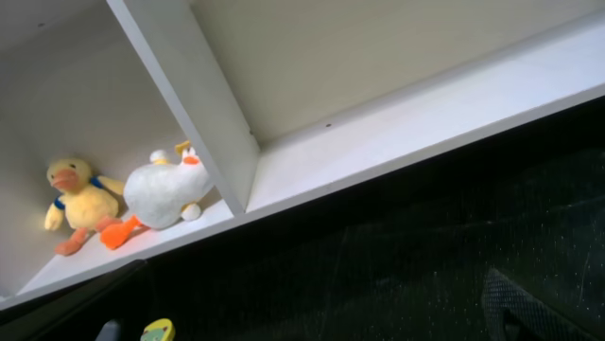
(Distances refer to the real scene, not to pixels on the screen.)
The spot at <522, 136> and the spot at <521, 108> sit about 5 inches from each other.
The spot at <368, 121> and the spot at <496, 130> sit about 6 inches from each other.
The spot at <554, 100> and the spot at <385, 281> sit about 9 inches from each other.
